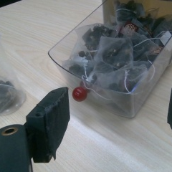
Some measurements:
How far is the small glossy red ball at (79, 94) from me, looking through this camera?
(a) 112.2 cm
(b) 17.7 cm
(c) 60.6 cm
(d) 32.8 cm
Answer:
b
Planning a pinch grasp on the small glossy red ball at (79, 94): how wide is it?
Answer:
1.7 cm
